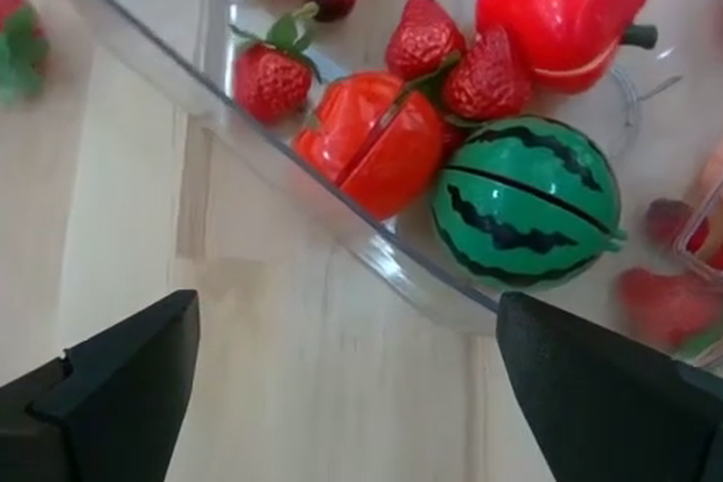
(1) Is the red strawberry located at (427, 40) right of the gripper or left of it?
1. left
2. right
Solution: 2.
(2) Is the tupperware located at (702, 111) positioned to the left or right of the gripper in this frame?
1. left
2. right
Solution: 2.
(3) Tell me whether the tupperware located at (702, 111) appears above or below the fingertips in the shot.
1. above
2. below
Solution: 1.
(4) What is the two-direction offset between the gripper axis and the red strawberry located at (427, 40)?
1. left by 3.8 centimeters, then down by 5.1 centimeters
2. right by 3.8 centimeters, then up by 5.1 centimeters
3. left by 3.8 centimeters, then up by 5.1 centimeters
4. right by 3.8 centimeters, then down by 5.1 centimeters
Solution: 2.
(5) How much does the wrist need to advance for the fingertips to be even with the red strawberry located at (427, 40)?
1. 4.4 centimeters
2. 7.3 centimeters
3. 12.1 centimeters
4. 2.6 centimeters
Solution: 3.
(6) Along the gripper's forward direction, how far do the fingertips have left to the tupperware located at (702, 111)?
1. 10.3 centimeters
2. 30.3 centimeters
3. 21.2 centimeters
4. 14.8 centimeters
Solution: 4.
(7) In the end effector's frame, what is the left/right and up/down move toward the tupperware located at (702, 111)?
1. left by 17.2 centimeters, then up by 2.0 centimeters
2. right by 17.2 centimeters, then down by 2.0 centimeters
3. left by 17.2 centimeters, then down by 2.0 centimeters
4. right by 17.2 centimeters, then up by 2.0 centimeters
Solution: 4.
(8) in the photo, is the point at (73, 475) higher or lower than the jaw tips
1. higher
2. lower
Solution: 2.
